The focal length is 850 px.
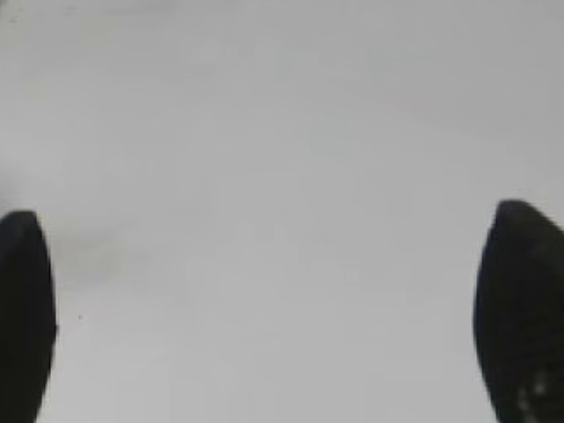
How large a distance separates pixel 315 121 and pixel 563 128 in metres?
0.116

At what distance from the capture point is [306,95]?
1.336 feet

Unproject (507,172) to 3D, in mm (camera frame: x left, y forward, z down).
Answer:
(-101, 387, -18)

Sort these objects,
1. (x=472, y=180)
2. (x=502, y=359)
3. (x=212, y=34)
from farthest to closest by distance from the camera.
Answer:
(x=212, y=34) > (x=472, y=180) > (x=502, y=359)

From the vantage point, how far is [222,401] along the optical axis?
329 millimetres

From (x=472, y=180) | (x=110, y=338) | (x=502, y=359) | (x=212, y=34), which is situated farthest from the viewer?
(x=212, y=34)

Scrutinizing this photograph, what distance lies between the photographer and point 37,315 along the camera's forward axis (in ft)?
0.374

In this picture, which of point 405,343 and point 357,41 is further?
point 357,41

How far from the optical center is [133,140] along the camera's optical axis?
1.279 ft

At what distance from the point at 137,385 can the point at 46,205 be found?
90 millimetres

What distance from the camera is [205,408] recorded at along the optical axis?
1.074 feet

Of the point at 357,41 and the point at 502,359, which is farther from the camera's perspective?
the point at 357,41

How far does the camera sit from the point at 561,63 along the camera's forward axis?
1.386 ft

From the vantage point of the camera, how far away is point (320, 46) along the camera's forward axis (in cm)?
42.4

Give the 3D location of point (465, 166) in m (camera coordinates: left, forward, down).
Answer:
(-0.083, 0.388, -0.020)

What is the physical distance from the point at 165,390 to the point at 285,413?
0.149ft

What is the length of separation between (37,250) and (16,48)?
332 mm

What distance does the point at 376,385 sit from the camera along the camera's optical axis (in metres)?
0.334

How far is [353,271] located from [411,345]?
0.037 meters

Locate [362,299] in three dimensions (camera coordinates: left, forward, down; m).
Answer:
(-0.032, 0.352, 0.035)

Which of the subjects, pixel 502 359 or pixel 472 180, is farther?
pixel 472 180

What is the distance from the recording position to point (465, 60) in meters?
0.422

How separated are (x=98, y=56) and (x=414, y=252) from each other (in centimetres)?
18.1
